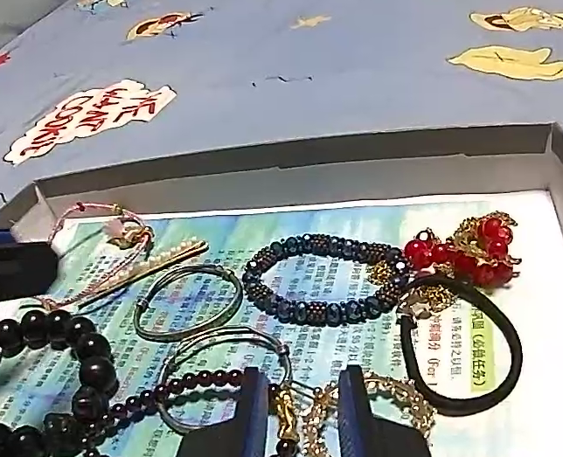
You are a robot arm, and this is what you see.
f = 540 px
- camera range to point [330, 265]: 22.2 cm.
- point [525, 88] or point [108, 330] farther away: Point [525, 88].
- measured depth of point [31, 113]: 51.2 cm.
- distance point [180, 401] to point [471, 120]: 23.4 cm.
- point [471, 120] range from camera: 30.7 cm.
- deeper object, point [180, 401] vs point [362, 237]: Point [362, 237].
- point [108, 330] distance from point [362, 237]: 11.7 cm.
